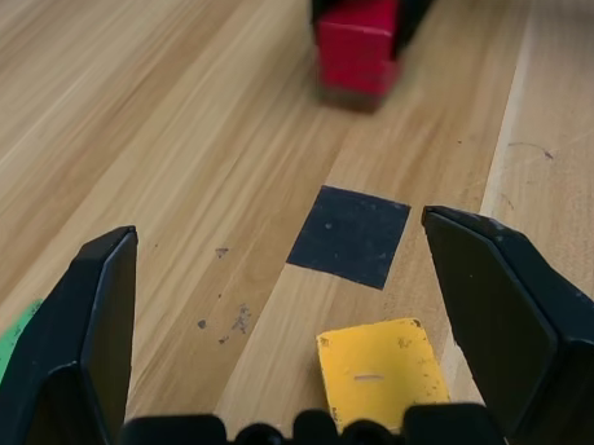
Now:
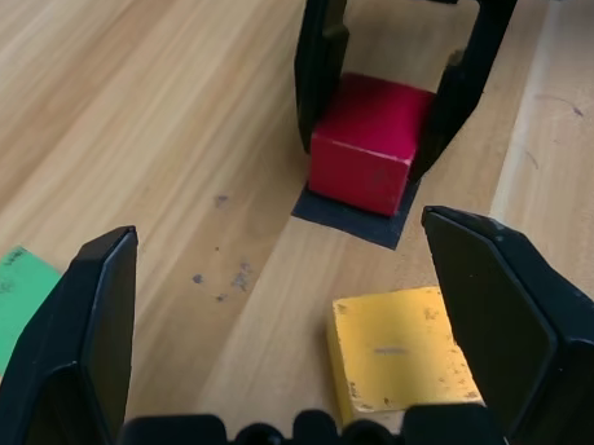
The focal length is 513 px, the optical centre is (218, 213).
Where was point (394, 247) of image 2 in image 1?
[381, 287]
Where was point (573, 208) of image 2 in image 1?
[548, 244]
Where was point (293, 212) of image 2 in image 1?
[287, 260]
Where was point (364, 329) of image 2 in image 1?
[344, 359]
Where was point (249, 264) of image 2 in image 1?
[248, 308]
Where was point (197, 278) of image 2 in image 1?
[201, 324]
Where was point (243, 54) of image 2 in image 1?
[242, 120]
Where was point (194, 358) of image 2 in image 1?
[199, 396]
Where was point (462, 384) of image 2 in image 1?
hidden
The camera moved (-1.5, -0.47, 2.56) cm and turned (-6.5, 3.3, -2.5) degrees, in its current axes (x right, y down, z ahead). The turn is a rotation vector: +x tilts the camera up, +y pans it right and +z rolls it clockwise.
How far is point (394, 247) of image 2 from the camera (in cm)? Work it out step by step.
In image 1: (381, 287)
Lens distortion: small
Corrected for the turn = (381, 287) rotated by (6.5, -3.3, 2.5) degrees = (345, 234)
Disparity in x = 345 - 394 = -49 px
Pixels from centre = 345 - 218 = 127 px
Depth = (focal length * move right - pixels from centre * move ahead) / disparity = (513 * (-1.5) - 127 * 2.56) / (-49) = (-769.5 - 325.12) / (-49) = -1094.62 / (-49) = 22.3 cm
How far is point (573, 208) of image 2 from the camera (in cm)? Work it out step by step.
In image 1: (548, 244)
Lens distortion: small
Corrected for the turn = (548, 244) rotated by (6.5, -3.3, 2.5) degrees = (507, 199)
Disparity in x = 507 - 573 = -66 px
Pixels from centre = 507 - 218 = 289 px
Depth = (focal length * move right - pixels from centre * move ahead) / disparity = (513 * (-1.5) - 289 * 2.56) / (-66) = (-769.5 - 739.84) / (-66) = -1509.34 / (-66) = 22.9 cm
